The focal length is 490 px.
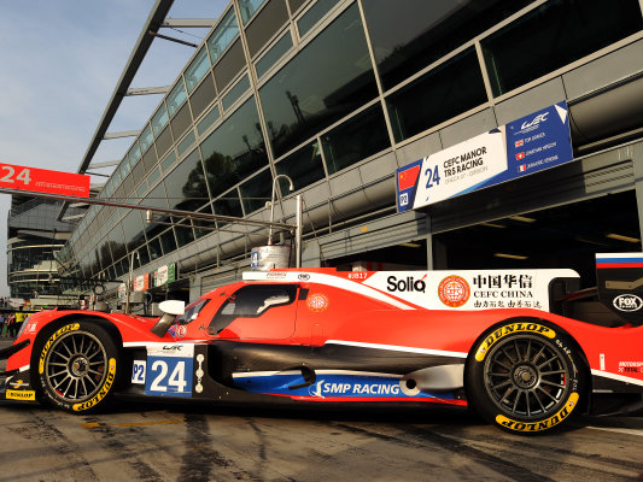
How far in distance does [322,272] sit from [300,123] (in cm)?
1216

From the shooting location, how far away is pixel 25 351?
5391 mm

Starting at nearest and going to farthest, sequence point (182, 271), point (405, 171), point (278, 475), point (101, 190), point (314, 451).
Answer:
point (278, 475) < point (314, 451) < point (405, 171) < point (182, 271) < point (101, 190)

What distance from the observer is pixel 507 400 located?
14.1 ft

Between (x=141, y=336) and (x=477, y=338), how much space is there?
3518 millimetres

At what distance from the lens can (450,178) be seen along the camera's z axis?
11.3 metres

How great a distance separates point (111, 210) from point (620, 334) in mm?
43779

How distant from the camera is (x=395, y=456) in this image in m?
3.50

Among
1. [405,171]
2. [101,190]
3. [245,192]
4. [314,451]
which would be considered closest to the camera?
[314,451]

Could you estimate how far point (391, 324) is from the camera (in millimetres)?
4822

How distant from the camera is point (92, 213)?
51713 millimetres

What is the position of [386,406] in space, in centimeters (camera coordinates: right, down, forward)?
(60, 153, 446)

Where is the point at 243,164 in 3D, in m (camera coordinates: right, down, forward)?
(-3.31, -3.23, 20.45)

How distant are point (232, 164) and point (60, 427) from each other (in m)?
17.6

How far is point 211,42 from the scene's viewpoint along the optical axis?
22.4 meters

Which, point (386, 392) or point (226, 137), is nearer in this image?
point (386, 392)

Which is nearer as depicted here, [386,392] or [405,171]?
[386,392]

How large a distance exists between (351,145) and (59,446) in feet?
40.9

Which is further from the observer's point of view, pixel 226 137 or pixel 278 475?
pixel 226 137

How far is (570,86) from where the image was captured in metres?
9.58

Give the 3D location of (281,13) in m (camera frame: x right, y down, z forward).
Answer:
(-1.41, -8.06, 17.21)

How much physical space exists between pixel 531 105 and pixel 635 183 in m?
2.71

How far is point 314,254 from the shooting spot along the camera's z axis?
1711 centimetres
